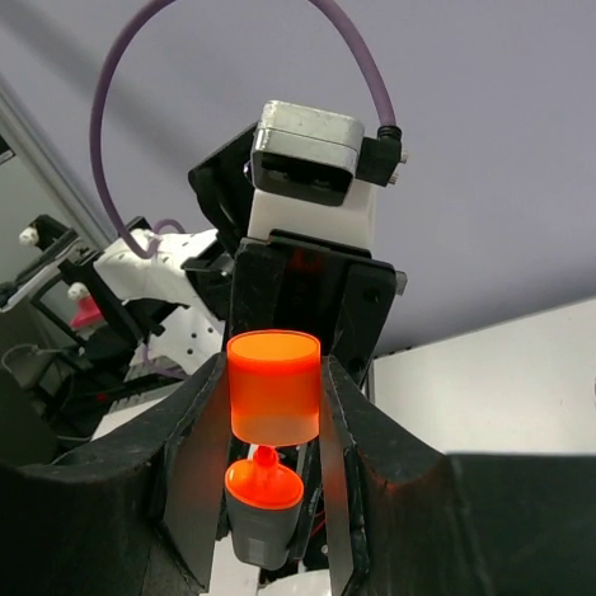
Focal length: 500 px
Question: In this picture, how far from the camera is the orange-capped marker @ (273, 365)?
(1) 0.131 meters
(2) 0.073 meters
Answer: 1

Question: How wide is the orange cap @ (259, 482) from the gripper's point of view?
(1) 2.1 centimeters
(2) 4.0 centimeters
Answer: 1

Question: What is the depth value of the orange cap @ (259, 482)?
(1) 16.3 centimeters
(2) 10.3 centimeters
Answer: 1

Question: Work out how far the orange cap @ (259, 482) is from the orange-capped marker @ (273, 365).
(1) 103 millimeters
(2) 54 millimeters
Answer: 2

